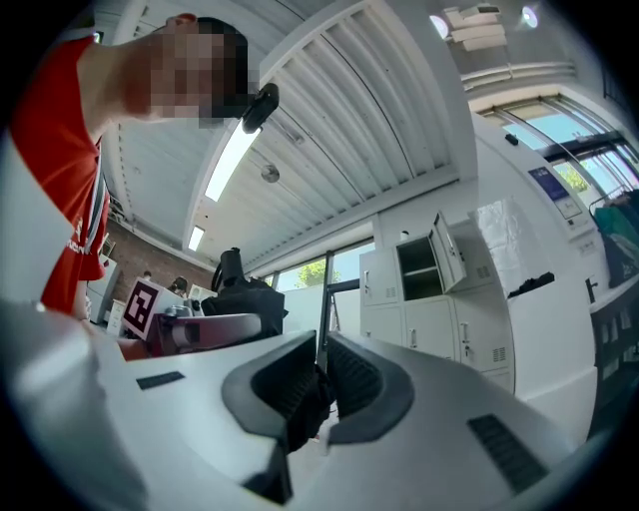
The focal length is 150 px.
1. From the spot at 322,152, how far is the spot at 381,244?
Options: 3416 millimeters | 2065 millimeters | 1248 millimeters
1248 millimeters
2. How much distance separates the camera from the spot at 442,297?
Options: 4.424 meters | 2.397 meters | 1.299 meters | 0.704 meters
0.704 meters
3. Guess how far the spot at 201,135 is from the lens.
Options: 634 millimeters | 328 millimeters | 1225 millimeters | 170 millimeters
1225 millimeters
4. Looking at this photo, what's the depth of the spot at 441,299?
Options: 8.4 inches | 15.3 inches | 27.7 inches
27.7 inches
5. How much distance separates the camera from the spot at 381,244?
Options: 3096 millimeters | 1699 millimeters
1699 millimeters
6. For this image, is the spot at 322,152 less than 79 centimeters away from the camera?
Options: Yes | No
No
